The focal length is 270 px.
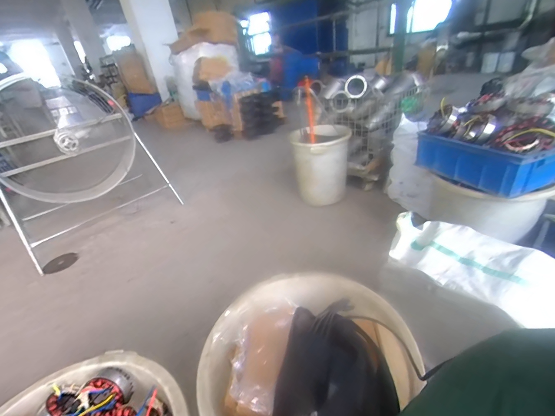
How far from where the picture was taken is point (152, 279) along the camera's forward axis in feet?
5.079

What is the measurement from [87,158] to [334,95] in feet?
5.578

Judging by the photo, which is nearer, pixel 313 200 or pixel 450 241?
pixel 450 241

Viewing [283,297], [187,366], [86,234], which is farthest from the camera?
[86,234]

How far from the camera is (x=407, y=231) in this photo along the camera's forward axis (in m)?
0.809

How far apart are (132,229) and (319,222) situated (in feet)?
4.219

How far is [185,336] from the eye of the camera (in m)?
1.134

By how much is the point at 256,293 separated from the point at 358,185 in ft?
4.648

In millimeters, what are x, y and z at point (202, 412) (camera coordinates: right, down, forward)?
(-126, 341, 452)

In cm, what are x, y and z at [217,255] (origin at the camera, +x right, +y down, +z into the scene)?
(-35.7, 28.5, 160.7)

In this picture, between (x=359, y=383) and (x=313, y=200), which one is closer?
(x=359, y=383)

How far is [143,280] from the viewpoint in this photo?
1.562 metres

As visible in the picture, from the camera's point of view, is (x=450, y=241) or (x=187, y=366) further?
(x=187, y=366)

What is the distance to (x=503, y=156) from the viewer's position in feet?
2.687

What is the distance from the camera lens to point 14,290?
167.9cm

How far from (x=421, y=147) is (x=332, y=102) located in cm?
87.7

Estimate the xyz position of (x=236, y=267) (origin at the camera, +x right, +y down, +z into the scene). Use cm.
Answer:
(-24.0, 34.6, 157.0)

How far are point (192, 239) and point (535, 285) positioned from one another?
1666 millimetres

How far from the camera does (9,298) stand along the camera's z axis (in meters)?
1.636

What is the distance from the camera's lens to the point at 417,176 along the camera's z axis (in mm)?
1492

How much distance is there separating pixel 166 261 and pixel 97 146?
3.092 ft

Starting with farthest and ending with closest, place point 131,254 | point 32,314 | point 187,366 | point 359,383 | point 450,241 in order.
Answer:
point 131,254
point 32,314
point 187,366
point 450,241
point 359,383

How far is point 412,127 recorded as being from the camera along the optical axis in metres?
1.494
